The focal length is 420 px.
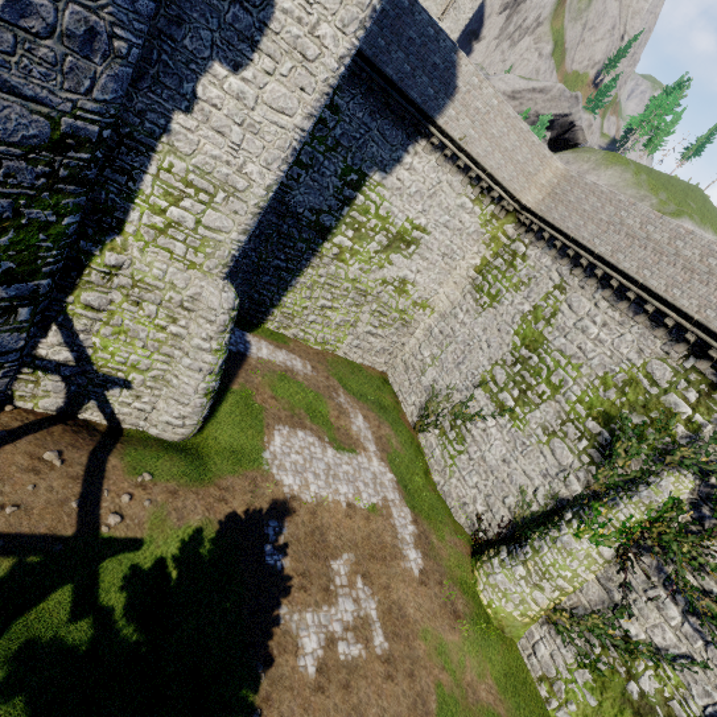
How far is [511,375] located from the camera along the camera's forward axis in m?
22.3

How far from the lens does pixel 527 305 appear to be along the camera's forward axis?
22920 millimetres

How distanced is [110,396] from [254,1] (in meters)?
11.6

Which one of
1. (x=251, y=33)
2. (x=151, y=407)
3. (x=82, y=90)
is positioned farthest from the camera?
(x=151, y=407)

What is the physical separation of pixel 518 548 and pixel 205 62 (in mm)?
20185

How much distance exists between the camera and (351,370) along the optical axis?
85.6 ft

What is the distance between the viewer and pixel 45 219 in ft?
29.8

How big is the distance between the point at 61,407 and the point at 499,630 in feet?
59.4

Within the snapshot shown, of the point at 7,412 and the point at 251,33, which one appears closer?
the point at 251,33

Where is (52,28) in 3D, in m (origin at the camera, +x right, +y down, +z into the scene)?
(-5.07, -5.45, 6.84)

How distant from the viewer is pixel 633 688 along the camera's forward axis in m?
14.9

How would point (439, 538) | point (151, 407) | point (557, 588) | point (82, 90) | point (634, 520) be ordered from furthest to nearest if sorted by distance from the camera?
point (439, 538) → point (557, 588) → point (634, 520) → point (151, 407) → point (82, 90)

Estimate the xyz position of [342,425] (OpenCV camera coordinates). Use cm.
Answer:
(-86, 344, 2143)

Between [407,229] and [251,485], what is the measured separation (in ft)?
52.5

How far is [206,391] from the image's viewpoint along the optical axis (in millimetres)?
14338

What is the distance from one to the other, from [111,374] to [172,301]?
10.3 ft

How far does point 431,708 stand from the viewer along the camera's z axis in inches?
545

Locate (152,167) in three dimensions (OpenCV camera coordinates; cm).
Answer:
(-536, -495, 1078)

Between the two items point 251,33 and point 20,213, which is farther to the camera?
point 251,33

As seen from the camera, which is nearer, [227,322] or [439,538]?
[227,322]

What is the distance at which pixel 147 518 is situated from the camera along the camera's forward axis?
11949mm

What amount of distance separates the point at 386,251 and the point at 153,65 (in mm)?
16018

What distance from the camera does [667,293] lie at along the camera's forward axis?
17598 millimetres
